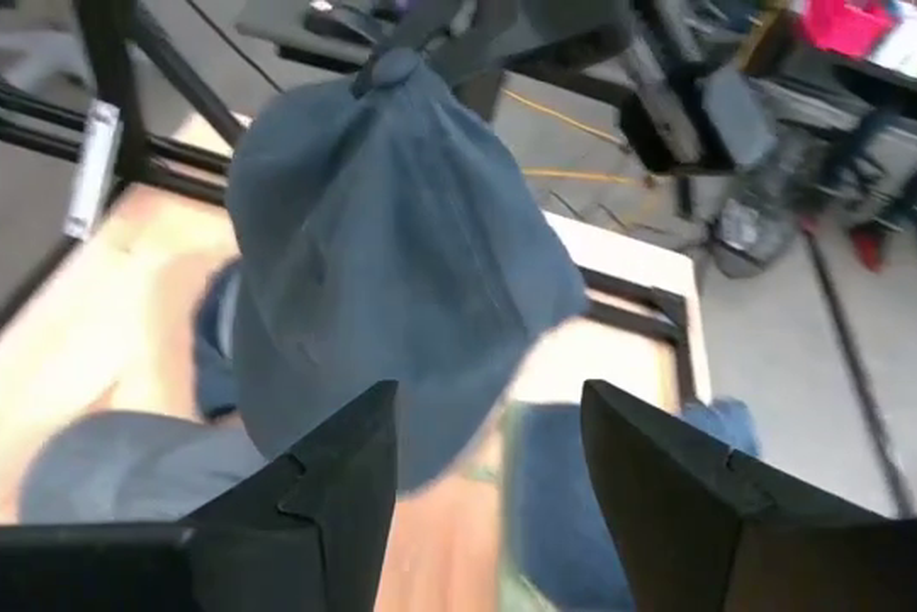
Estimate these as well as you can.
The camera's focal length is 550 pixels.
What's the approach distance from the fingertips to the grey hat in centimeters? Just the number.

8.6

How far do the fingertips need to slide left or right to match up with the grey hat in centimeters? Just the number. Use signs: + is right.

-2.3

